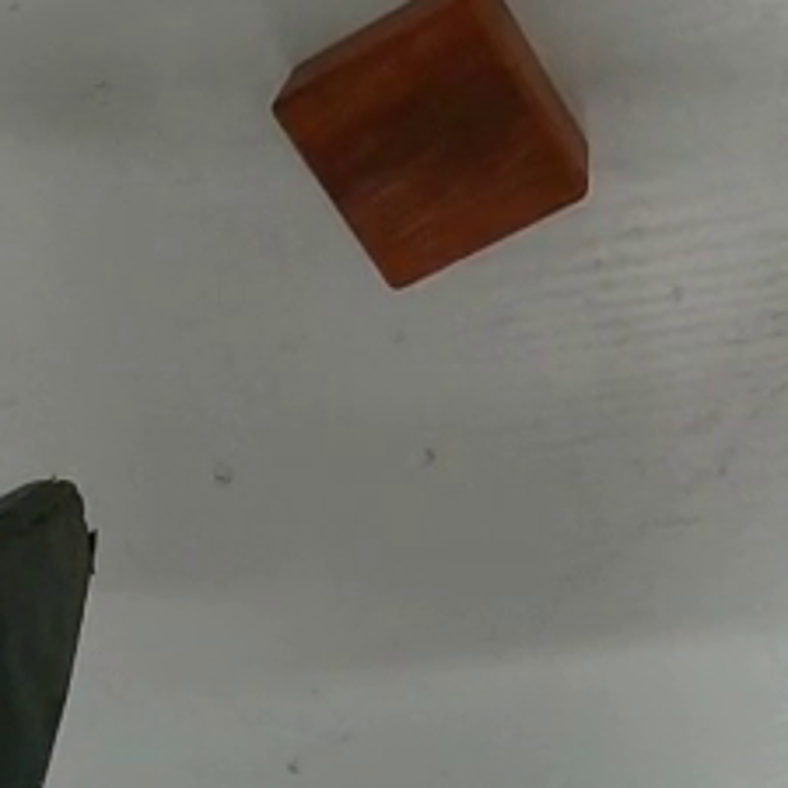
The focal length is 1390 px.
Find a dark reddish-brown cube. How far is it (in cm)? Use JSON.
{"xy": [432, 124], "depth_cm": 17.0}
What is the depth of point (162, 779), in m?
0.249
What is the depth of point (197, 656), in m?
0.233
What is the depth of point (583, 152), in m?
0.179
